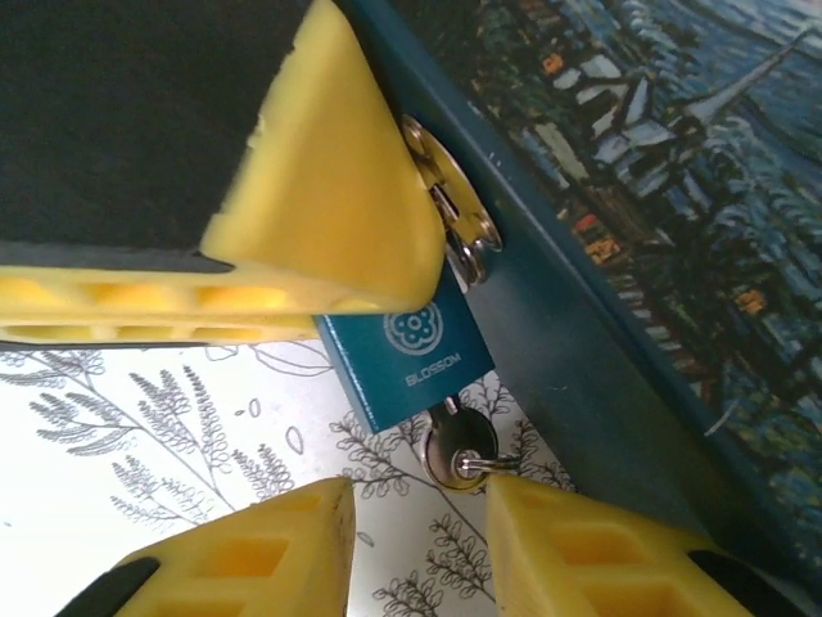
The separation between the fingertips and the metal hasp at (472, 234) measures 2.0in.
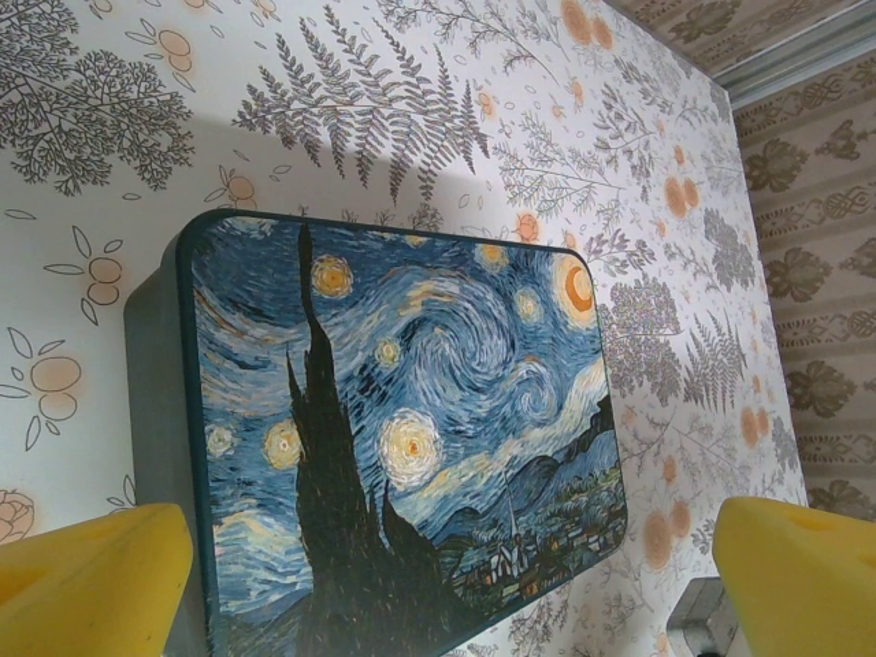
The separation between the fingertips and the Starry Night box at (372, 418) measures 2.4in.
